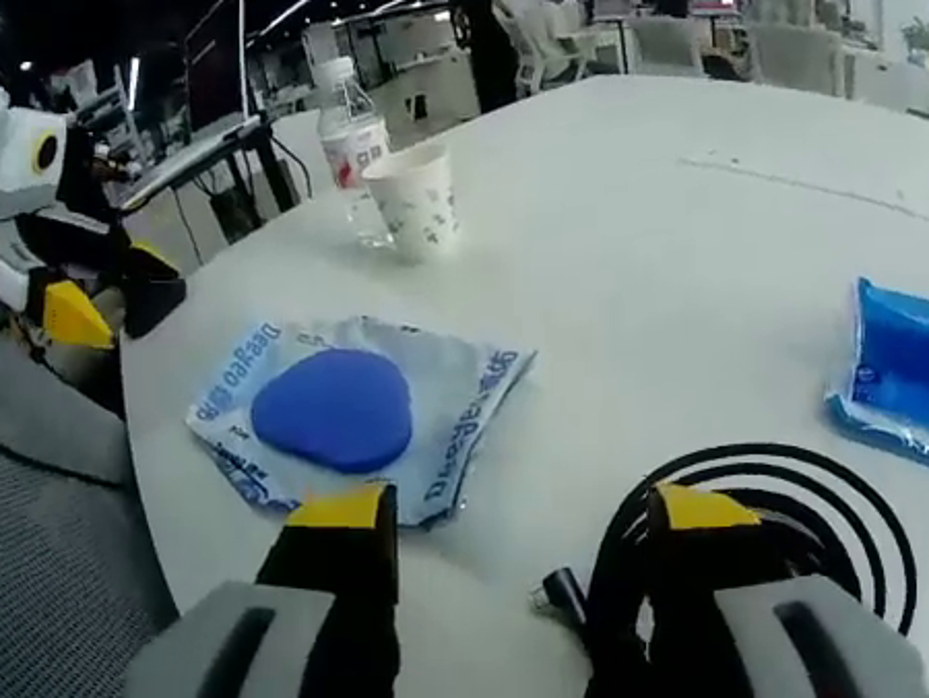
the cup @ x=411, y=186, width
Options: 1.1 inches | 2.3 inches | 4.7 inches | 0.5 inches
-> 2.3 inches
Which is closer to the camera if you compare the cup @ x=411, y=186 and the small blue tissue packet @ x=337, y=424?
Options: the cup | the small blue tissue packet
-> the small blue tissue packet
